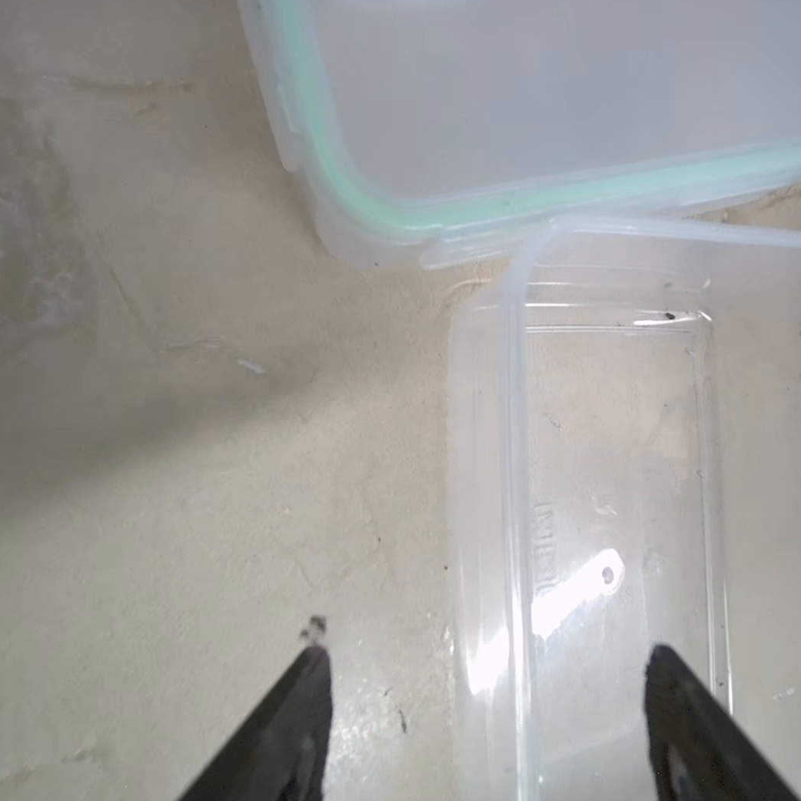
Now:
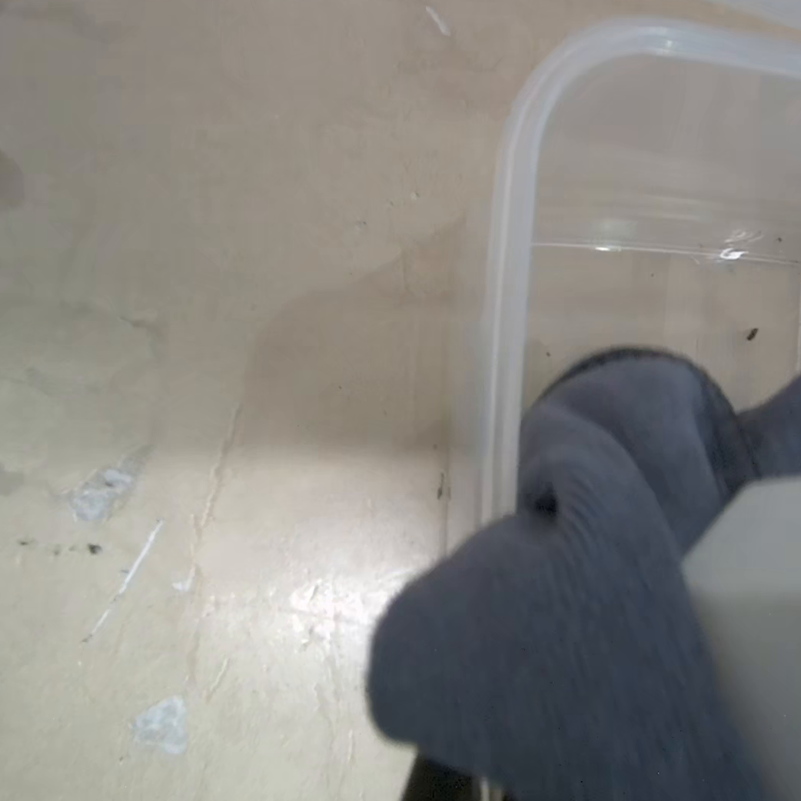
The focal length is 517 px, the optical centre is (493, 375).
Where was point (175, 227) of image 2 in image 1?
[86, 655]
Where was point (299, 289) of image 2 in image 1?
[220, 641]
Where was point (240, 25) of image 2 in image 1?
[78, 459]
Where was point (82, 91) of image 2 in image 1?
out of view
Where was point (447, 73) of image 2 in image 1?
[277, 402]
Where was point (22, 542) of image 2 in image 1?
out of view
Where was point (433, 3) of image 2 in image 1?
[242, 354]
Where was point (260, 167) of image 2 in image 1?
[144, 563]
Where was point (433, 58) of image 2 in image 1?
[260, 397]
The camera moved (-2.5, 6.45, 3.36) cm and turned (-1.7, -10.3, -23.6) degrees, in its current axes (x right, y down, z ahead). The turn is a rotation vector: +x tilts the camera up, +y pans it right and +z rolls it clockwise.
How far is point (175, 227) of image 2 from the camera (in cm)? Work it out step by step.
Same point in image 1: (86, 655)
Lens distortion: small, but non-square pixels can throw off triangulation
Depth by eye ≈ 14.6 cm
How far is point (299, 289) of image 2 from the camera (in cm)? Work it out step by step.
Same point in image 1: (220, 641)
Lens distortion: small, but non-square pixels can throw off triangulation
Depth by eye ≈ 15.3 cm
